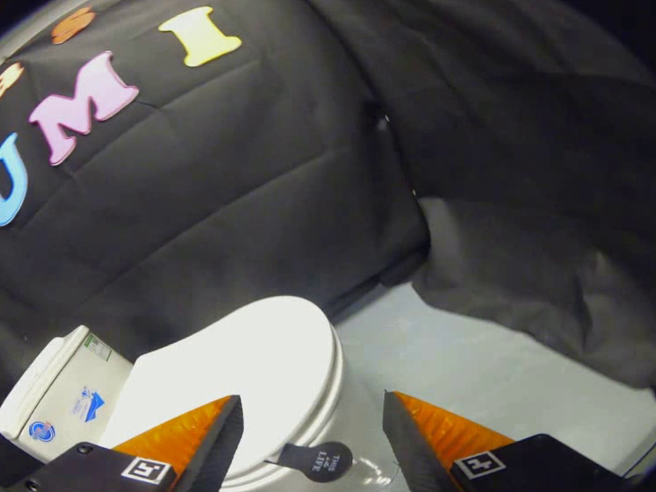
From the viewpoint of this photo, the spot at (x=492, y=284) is 822 mm away.
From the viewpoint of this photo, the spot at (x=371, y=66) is 644 mm away.
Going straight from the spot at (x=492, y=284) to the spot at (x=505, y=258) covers 140 mm.
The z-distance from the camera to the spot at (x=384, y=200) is 942 mm.
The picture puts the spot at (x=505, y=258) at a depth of 727 mm.
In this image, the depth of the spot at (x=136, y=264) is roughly 778 mm.
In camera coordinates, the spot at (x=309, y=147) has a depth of 805 mm.
